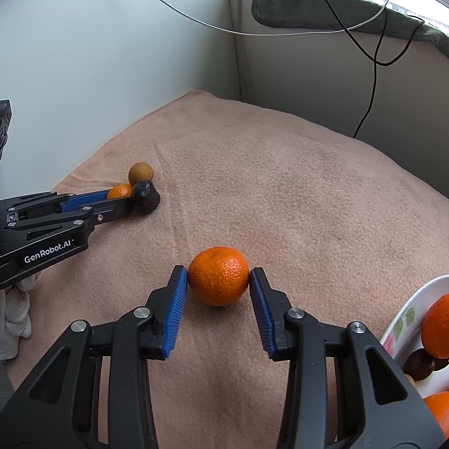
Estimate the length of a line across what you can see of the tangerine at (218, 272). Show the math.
True size ≈ 3.5 cm
Edges: (218, 246), (218, 306)
Size in the image = 306 - 246 = 60 px
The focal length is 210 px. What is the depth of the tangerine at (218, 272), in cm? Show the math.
Distance from the camera = focal length * true size / size in the image = 210 * 3.5 / 60 = 12.2 cm
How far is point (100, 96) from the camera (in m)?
0.205
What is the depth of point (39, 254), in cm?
8.6
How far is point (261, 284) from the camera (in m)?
0.100
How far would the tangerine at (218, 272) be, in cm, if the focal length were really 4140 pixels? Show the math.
Distance from the camera = focal length * true size / size in the image = 4140 * 3.5 / 60 = 241.5 cm
